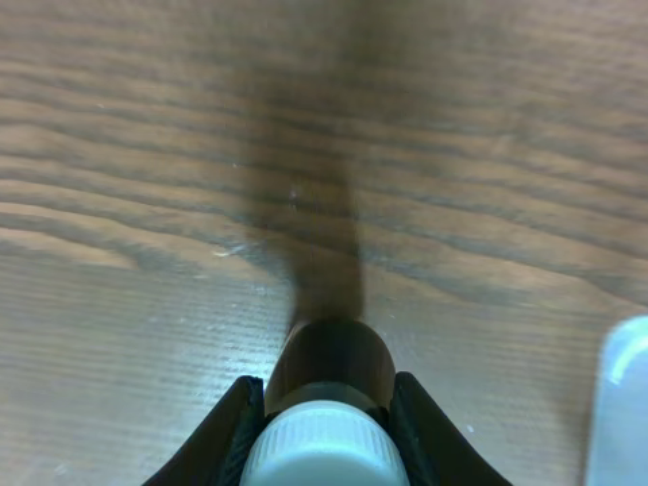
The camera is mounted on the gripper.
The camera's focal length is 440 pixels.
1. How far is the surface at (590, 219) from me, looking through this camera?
185 millimeters
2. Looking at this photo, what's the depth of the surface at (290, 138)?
181 millimeters
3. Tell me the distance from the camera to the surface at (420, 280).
185 millimeters
